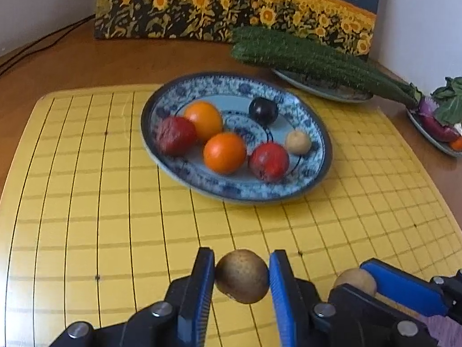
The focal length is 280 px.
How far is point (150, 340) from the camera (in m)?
0.063
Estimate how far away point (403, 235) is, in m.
0.226
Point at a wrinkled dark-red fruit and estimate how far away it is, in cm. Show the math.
Pixel: (269, 161)
Endpoints: (258, 178), (280, 145)
Apparent size = sqrt((280 - 258)^2 + (178 - 145)^2) = 40 px
Actual size ≈ 3.0 cm
Depth = focal length * actual size / apparent size = 280 * 3.0 / 40 = 21.0 cm
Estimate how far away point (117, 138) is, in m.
0.226
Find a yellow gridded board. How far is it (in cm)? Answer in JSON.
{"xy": [84, 184], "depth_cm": 19.1}
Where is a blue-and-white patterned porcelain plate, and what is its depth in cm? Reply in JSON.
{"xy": [231, 92], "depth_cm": 29.1}
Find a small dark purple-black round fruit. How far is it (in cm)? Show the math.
Pixel: (262, 110)
Endpoints: (249, 104), (276, 117)
Apparent size = sqrt((276 - 249)^2 + (117 - 104)^2) = 30 px
Actual size ≈ 2.9 cm
Depth = focal length * actual size / apparent size = 280 * 2.9 / 30 = 27.1 cm
